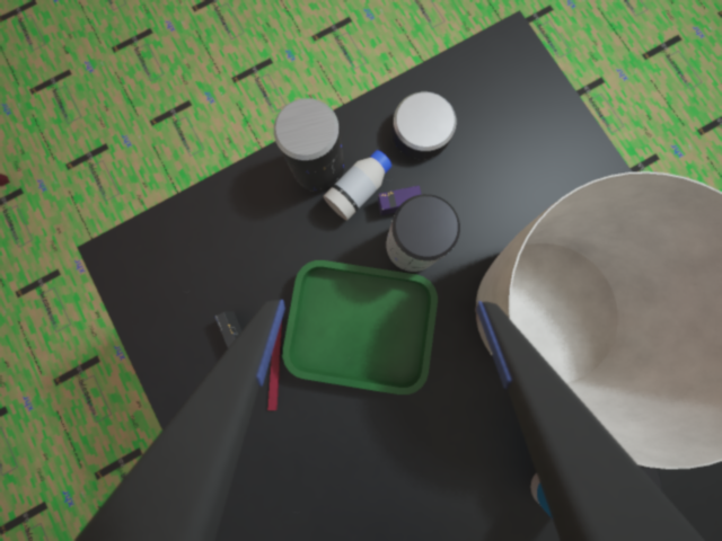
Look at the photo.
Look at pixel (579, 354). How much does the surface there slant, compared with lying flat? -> Approximately 0 deg
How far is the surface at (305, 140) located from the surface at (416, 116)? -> Approximately 17.2 centimetres
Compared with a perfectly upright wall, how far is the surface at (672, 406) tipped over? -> Approximately 8 deg
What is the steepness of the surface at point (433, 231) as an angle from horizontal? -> Approximately 0 deg
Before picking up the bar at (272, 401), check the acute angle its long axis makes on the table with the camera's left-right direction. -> Approximately 88 deg
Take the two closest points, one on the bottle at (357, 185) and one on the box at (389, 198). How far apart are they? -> Approximately 0.7 centimetres
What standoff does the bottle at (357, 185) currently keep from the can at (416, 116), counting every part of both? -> Approximately 3.3 centimetres
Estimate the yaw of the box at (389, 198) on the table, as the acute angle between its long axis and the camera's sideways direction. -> Approximately 12 deg
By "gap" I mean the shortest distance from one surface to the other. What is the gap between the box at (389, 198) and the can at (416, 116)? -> Approximately 4.8 centimetres
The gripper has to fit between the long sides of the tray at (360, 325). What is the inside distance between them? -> Approximately 13.4 centimetres
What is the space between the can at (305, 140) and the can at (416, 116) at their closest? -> Approximately 7.7 centimetres
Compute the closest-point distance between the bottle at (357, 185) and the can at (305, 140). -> Approximately 0.5 centimetres
